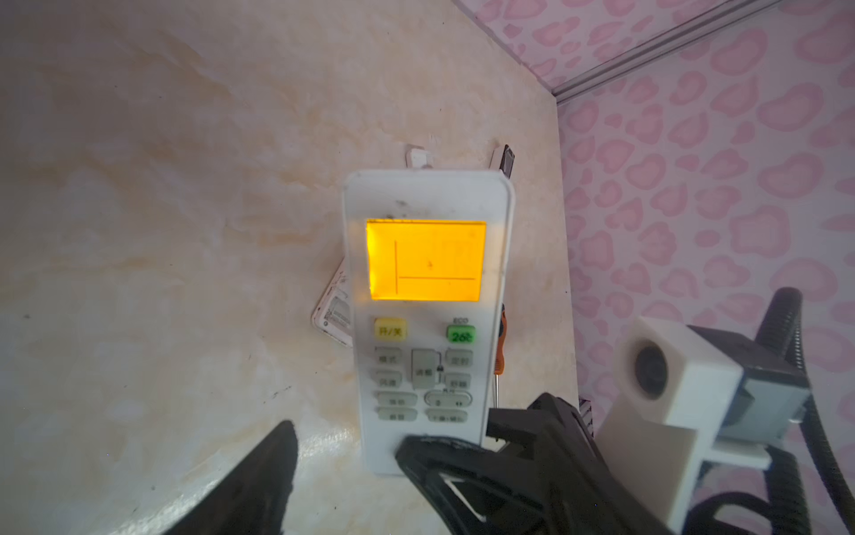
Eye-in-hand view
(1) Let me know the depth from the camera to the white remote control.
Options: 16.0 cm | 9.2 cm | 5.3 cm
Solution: 9.2 cm
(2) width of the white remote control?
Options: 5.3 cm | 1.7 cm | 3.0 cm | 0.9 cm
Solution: 5.3 cm
